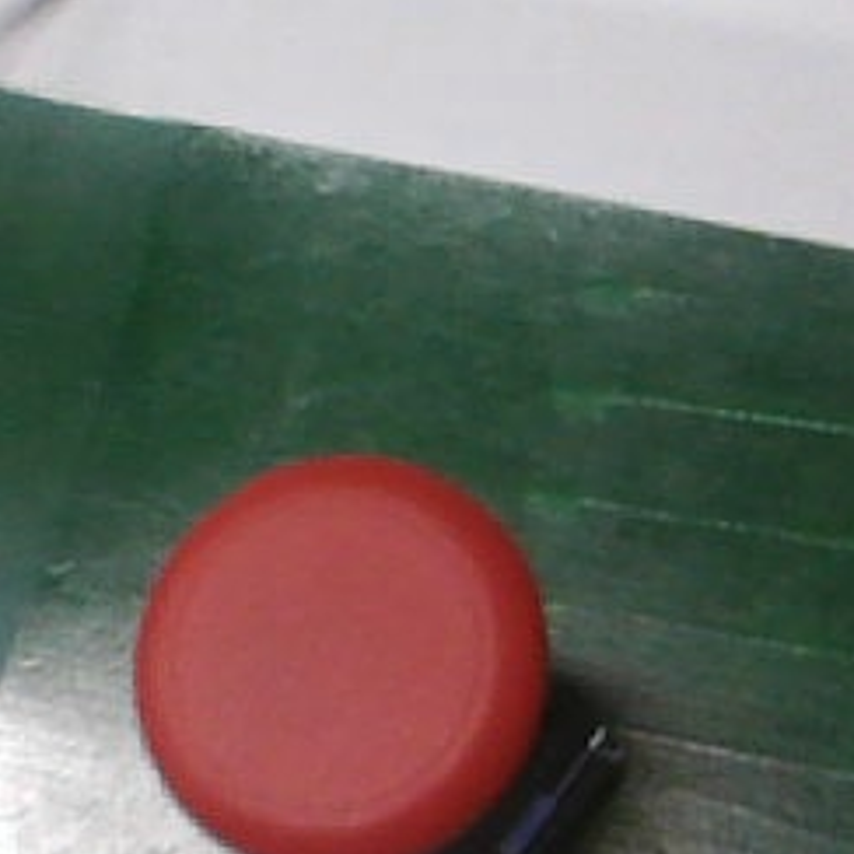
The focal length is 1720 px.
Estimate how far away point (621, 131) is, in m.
0.317
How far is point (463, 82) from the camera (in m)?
0.325
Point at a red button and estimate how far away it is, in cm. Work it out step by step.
Location: (344, 659)
Opposite edges: (138, 665), (547, 665)
Apparent size = 547 − 138 = 409 px
Physical size ≈ 3.6 cm
Distance from the camera = focal length × physical size / apparent size = 1720 × 3.6 / 409 = 15.1 cm
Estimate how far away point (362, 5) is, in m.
0.333
